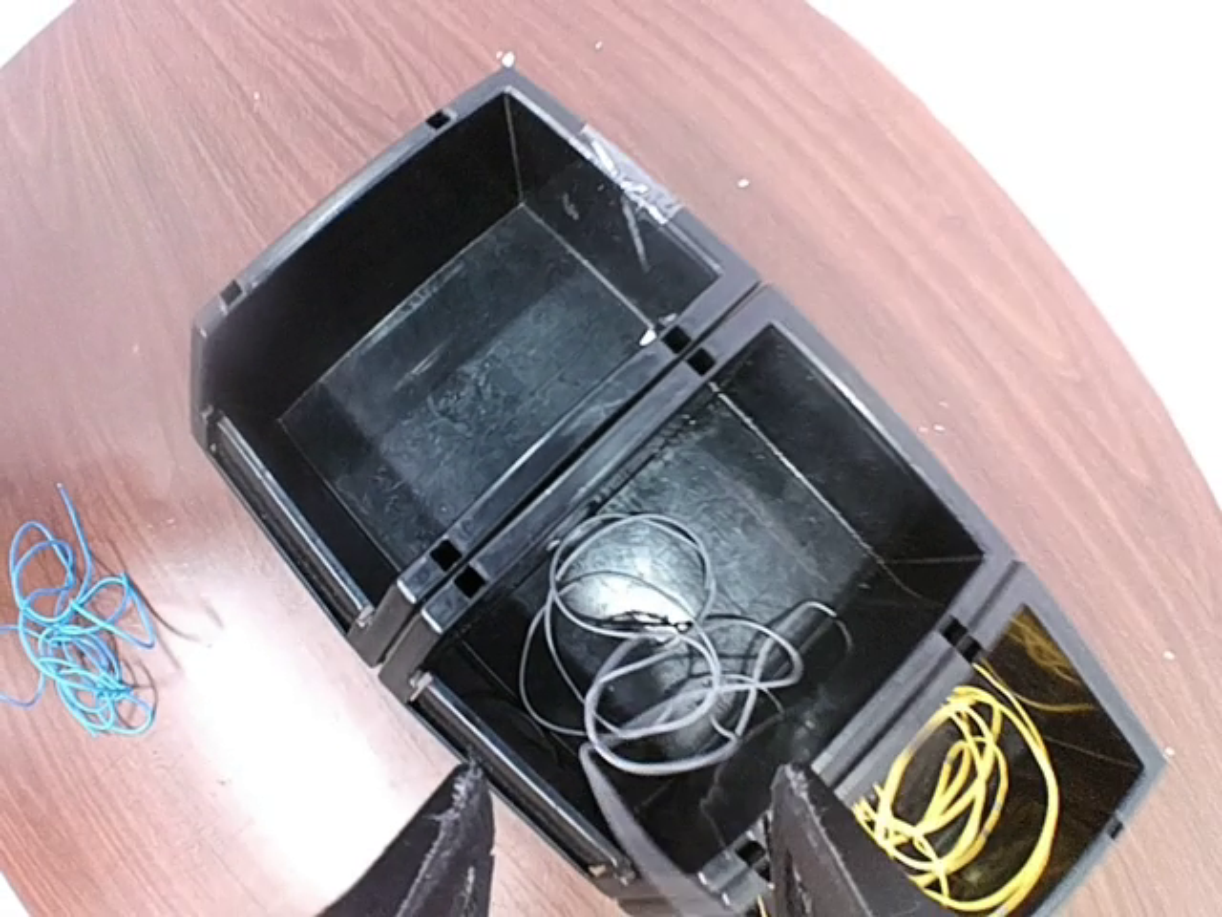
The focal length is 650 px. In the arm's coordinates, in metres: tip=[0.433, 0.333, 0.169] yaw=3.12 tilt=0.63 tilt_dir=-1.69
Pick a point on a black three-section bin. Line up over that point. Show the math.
Black three-section bin: at (499, 348)
Where the gripper would land: (603, 678)
Offset right in the image ≈ -0.042 m
Offset up in the image ≈ 0.132 m
Image right, in the arm's axes = (cos(yaw), sin(yaw)) = (cos(3.12), sin(3.12)) = (-1.000, 0.022)
Image up, in the arm's axes = (-sin(yaw), cos(yaw)) = (-0.022, -1.000)
Move = offset right * image right + offset up * image up = -0.042 * (-1.000, 0.022) + 0.132 * (-0.022, -1.000) = (0.039, -0.133) m
New position = tip + move = (0.433, 0.333) + (0.039, -0.133) = (0.472, 0.200) m
Distance to move = sqrt(0.039^2 + (-0.133)^2) = 0.139 m
Lined up before moving (within 0.02 m)? 0.139 >= 0.02, so no
